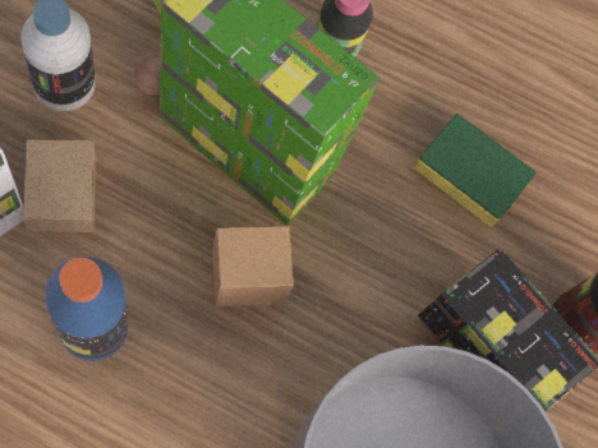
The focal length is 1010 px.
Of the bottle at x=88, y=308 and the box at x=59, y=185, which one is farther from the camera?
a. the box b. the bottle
a

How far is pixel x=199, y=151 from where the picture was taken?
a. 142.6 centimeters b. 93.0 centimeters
b

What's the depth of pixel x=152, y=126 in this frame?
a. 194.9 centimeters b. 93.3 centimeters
b

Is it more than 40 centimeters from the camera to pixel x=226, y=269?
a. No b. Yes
b

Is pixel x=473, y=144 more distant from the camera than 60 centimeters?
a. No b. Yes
b

